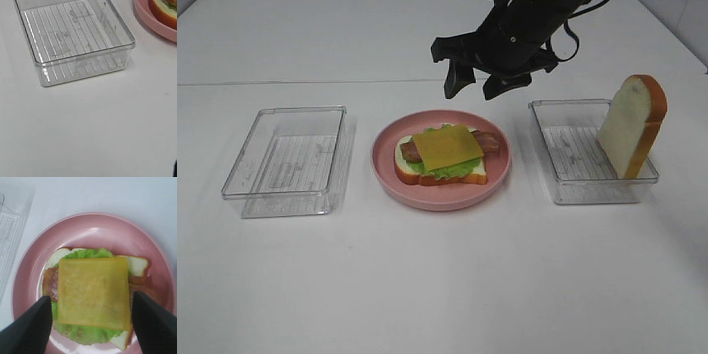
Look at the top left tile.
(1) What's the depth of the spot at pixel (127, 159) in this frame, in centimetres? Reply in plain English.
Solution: The spot at pixel (127, 159) has a depth from the camera of 41 centimetres.
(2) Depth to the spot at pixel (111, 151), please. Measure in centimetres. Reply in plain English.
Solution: The spot at pixel (111, 151) sits 41 centimetres from the camera.
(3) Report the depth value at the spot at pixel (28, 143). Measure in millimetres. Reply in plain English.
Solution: The estimated depth of the spot at pixel (28, 143) from the camera is 415 millimetres.
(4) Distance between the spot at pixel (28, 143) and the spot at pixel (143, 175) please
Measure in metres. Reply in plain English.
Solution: The straight-line distance between the spot at pixel (28, 143) and the spot at pixel (143, 175) is 0.13 metres.
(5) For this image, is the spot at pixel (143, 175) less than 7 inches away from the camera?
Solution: no
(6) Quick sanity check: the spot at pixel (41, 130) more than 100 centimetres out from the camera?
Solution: no
